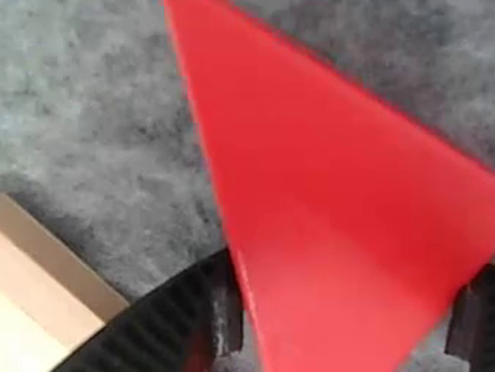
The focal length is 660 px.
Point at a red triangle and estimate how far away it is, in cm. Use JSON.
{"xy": [360, 221], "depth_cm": 10.6}
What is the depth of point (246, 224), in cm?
10.6
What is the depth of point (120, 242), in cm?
12.4
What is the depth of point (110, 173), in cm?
11.8
